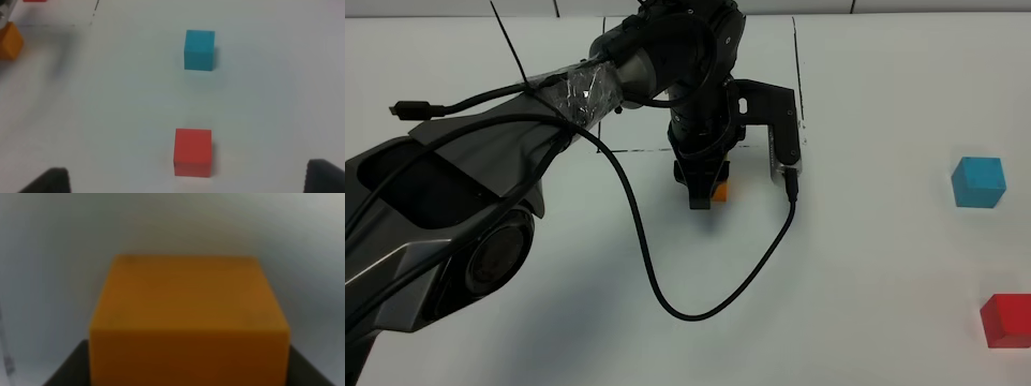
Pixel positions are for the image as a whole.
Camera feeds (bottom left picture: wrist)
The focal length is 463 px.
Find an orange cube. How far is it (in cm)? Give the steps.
Pixel: (188, 340)
Edges: (89, 339), (289, 339)
Span in pixels = 289 - 89 = 200 px
Physical span ≈ 4.1 cm
Depth = focal length * physical span / span in pixels = 463 * 4.1 / 200 = 9.5 cm
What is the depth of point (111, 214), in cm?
12.7
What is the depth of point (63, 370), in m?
0.101
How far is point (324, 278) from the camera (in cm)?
13.1
